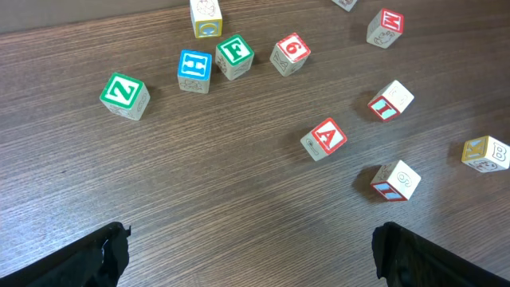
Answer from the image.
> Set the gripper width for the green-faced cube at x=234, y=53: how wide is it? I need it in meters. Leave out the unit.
0.039
